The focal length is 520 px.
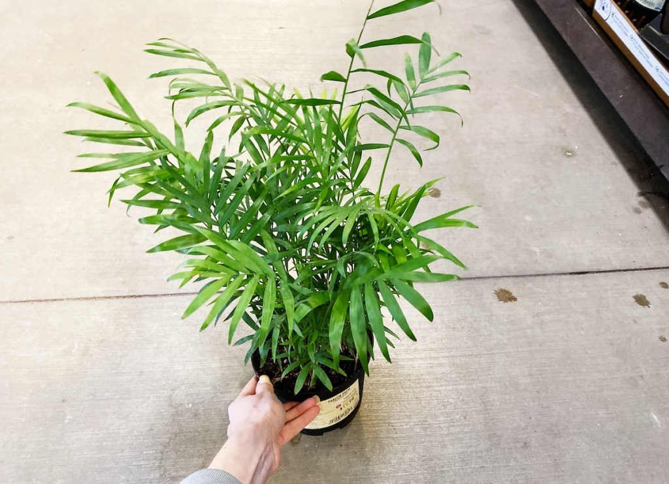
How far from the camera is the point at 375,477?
1.14 metres

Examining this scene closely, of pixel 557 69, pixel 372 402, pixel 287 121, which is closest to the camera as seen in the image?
pixel 287 121

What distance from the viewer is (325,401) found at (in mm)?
1021

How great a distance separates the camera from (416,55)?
223 cm

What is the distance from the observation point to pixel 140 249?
155cm

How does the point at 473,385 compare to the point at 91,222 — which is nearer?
the point at 473,385

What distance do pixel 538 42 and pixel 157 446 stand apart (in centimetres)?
220

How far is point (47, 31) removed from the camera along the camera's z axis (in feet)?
7.65

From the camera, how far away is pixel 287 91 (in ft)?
6.72

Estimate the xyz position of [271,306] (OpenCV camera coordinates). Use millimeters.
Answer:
(-84, 85, 687)

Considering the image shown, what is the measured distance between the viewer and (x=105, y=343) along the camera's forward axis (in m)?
1.35

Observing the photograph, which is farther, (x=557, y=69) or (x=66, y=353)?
(x=557, y=69)

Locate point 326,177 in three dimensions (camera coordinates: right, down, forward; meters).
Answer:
(-0.01, -0.10, 0.81)

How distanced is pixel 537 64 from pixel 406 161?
856 millimetres

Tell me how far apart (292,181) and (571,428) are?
90cm

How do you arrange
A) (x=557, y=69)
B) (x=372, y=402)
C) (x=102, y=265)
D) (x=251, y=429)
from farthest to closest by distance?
(x=557, y=69)
(x=102, y=265)
(x=372, y=402)
(x=251, y=429)

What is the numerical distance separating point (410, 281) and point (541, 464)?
2.38ft

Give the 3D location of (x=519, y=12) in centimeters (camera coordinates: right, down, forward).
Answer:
(88, -109, 246)

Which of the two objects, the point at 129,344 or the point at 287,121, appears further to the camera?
the point at 129,344

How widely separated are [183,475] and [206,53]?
5.67 feet

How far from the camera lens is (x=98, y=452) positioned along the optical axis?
117 cm

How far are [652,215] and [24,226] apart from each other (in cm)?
196

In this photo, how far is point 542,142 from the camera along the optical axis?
1.86 meters
